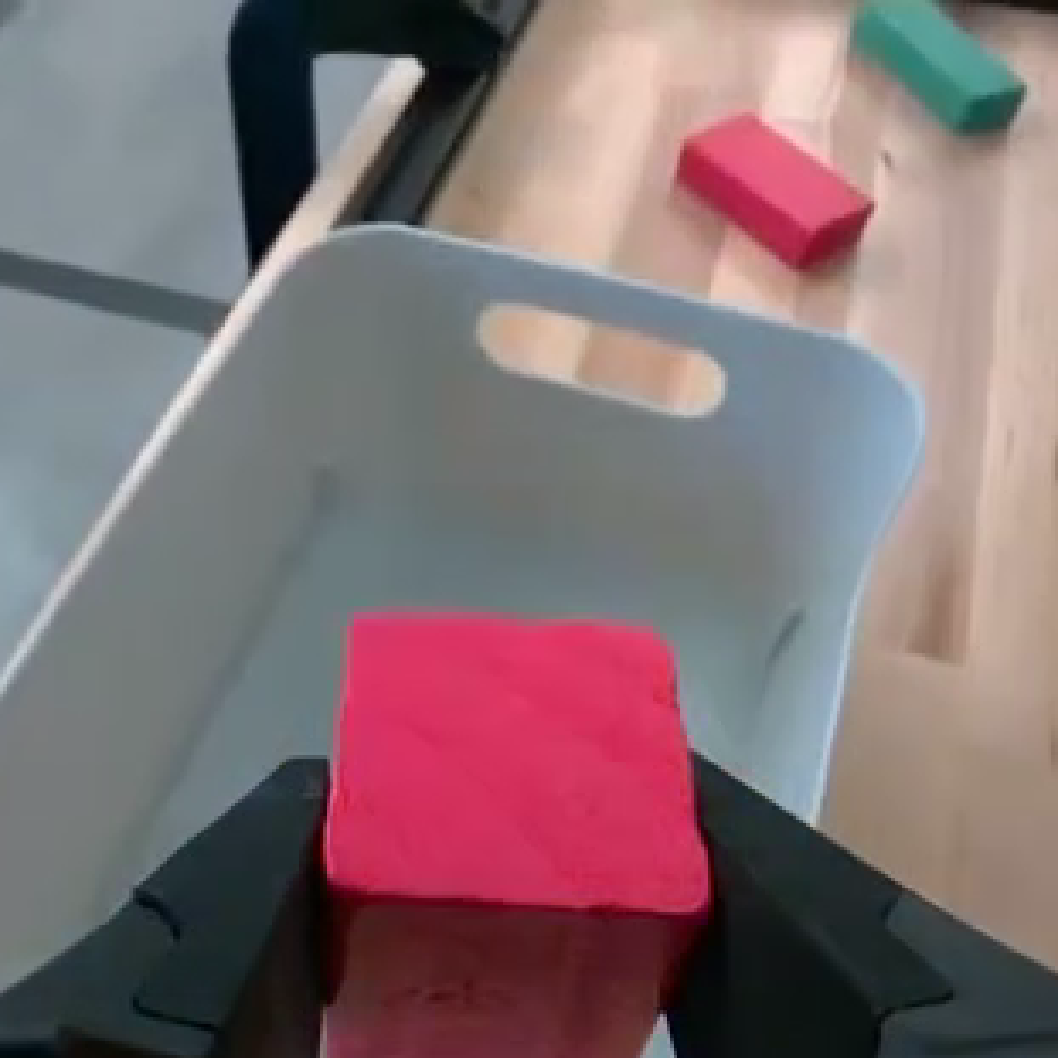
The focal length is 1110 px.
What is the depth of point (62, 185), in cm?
173.2
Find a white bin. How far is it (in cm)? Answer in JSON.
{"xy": [375, 474], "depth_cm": 29.1}
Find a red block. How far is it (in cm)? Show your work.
Location: (511, 848)
Edges: (331, 893), (709, 893)
Apparent span = 709 − 331 = 378 px
Real span ≈ 2.8 cm
Depth = focal length × real span ÷ apparent span = 1110 × 2.8 ÷ 378 = 8.2 cm
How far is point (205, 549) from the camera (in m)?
0.24
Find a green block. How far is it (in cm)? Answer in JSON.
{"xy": [930, 52], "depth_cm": 40.5}
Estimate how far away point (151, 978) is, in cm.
6.3
